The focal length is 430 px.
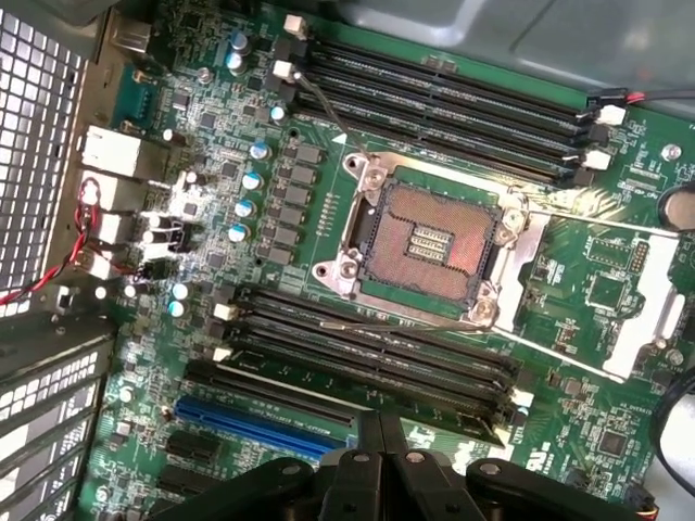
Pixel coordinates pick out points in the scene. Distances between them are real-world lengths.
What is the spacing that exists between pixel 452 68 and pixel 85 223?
7.47 inches

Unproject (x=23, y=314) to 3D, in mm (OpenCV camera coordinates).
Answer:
(-140, 21, 182)

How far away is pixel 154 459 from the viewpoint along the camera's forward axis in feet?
0.756

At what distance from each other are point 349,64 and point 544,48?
8.7 cm

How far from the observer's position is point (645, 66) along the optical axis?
0.172 m

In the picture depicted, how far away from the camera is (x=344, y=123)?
20.8 centimetres

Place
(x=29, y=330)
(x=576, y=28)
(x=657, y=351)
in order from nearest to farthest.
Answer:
(x=576, y=28), (x=29, y=330), (x=657, y=351)

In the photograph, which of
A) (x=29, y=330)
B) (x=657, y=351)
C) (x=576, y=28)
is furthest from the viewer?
(x=657, y=351)

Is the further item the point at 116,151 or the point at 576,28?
the point at 116,151

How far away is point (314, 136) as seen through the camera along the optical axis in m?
0.212

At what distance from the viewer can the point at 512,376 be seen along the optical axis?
203 millimetres

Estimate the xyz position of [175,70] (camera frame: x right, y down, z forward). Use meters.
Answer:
(-0.086, -0.098, 0.212)

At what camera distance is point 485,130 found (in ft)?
0.670

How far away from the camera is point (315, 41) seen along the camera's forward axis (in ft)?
0.658

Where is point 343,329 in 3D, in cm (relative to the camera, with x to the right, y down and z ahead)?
(-0.2, 3.3, 21.8)

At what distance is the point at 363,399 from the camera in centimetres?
19.7

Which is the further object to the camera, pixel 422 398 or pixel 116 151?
pixel 422 398

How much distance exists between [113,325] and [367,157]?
0.518 ft

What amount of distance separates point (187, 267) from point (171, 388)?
0.216 ft

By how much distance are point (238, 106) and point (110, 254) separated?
96 mm

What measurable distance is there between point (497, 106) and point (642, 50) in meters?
0.060

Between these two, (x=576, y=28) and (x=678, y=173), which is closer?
(x=576, y=28)

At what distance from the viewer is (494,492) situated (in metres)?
0.094
